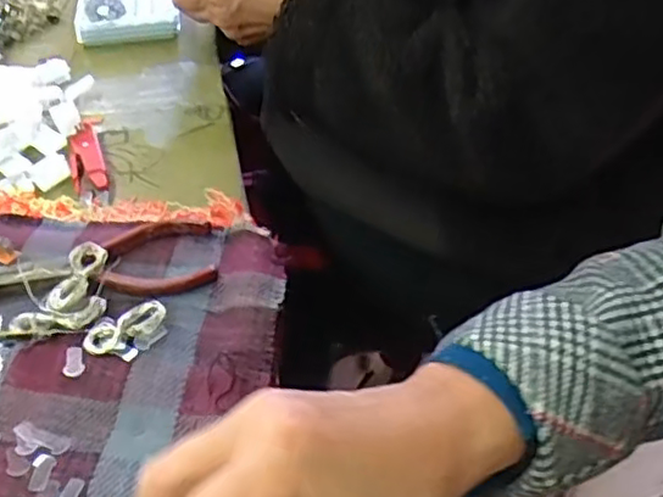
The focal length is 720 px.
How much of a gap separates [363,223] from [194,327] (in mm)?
272

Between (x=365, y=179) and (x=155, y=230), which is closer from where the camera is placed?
(x=155, y=230)

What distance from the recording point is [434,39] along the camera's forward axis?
526mm

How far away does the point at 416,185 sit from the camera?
1.877 feet

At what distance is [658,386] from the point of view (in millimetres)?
315

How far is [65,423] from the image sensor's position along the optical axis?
34.0 cm

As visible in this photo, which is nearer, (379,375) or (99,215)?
(99,215)

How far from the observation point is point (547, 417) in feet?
0.94

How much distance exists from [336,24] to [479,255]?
214 mm

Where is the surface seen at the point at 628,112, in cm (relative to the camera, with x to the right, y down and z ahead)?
(20.3, -9.3, 50.8)

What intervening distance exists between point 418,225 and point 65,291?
1.002 feet

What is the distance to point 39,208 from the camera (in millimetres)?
458

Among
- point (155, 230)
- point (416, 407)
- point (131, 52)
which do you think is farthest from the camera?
point (131, 52)

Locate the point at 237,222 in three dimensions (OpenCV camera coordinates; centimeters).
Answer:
(-5.8, -1.6, 44.3)

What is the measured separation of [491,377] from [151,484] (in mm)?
139

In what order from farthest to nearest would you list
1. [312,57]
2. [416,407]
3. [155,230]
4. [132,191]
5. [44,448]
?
[312,57], [132,191], [155,230], [44,448], [416,407]

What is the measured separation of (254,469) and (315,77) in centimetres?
39.6

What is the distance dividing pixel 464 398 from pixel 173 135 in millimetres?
337

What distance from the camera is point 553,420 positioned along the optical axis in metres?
0.29

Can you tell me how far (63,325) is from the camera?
1.235ft

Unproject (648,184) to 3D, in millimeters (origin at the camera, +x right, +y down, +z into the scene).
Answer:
(241, -49, 564)

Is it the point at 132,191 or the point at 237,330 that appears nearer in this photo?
the point at 237,330

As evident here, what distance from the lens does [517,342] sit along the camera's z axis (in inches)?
12.01
